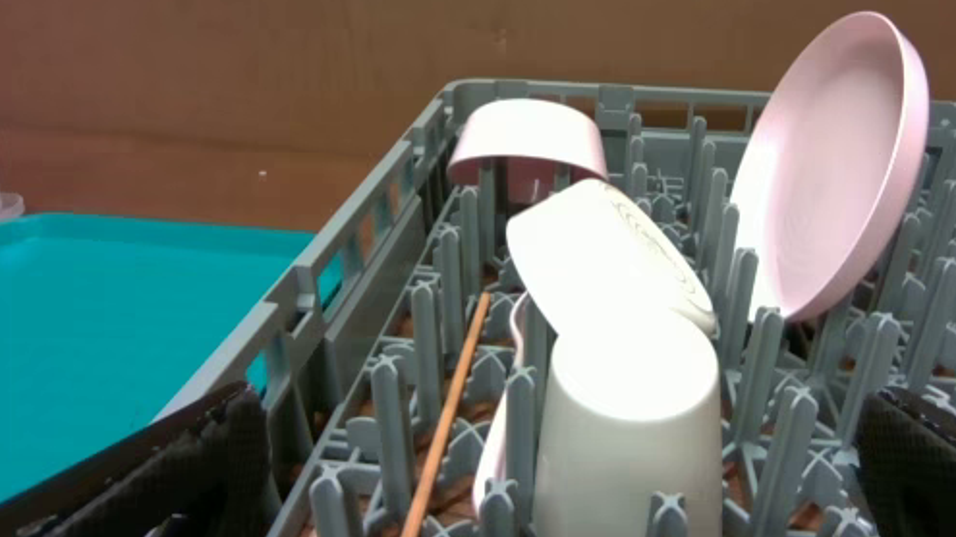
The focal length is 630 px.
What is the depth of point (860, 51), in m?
0.357
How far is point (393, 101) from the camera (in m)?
0.636
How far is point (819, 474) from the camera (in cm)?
28.0
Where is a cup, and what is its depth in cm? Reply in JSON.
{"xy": [630, 441], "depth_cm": 19.4}
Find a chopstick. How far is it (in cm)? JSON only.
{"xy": [427, 474], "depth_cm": 27.4}
